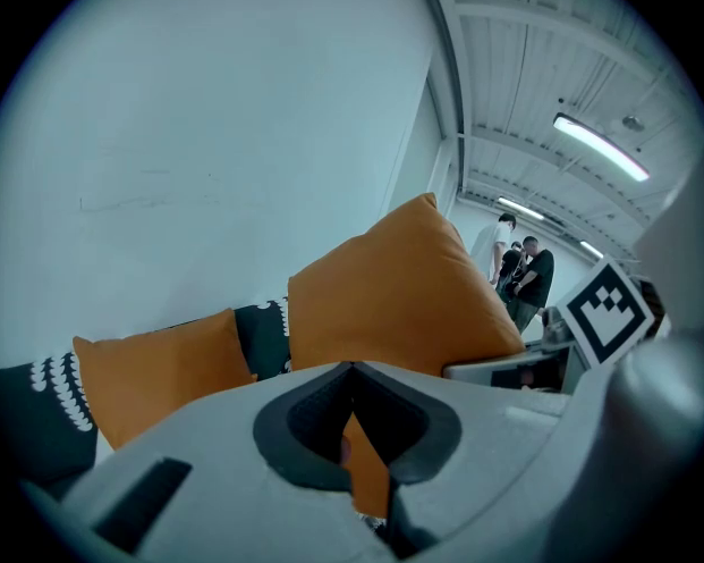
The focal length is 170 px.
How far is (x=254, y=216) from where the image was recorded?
0.387 meters

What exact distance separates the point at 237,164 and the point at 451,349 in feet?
1.651

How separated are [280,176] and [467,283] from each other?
18.99 inches

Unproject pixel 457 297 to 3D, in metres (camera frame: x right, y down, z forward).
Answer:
(0.108, 0.017, 0.158)

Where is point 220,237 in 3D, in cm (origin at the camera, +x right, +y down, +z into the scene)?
(-31.0, -10.2, 33.9)

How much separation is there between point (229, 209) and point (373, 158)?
2.092 ft

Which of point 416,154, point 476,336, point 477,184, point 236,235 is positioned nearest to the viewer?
point 476,336

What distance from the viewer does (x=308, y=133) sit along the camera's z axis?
0.387 meters

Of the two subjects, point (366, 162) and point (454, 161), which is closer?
point (366, 162)

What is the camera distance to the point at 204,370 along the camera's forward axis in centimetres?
23.3

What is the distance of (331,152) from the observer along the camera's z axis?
0.482 metres

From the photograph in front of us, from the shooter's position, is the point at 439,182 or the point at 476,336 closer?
the point at 476,336

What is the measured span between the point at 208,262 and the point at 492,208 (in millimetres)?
5425

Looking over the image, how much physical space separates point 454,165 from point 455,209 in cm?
175.3

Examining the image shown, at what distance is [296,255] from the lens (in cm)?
56.5

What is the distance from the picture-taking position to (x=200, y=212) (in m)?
0.277

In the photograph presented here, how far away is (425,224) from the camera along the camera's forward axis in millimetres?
205

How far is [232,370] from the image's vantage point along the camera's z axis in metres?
0.286

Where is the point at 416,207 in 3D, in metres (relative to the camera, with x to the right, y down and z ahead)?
(0.093, -0.107, 0.226)

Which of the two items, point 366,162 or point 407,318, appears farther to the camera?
point 366,162

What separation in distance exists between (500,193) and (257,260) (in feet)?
15.915

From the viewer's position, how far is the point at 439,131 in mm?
1634

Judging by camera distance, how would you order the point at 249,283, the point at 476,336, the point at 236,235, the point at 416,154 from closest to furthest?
the point at 476,336 < the point at 236,235 < the point at 249,283 < the point at 416,154
